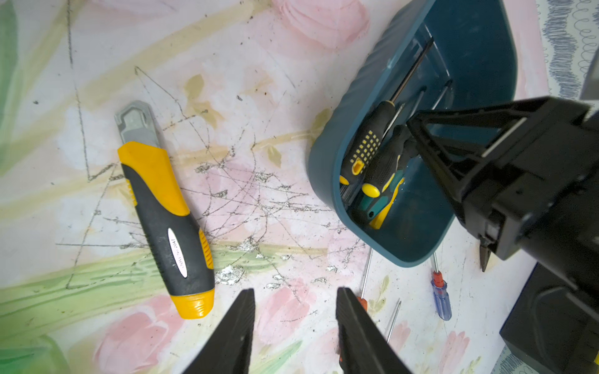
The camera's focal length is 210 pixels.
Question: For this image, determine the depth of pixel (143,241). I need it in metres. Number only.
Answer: 0.162

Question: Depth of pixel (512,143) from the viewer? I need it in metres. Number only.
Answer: 0.119

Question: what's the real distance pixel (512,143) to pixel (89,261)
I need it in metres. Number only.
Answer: 0.282

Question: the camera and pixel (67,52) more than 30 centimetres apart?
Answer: no

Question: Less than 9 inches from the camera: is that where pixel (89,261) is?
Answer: yes

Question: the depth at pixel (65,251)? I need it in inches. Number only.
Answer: 5.6

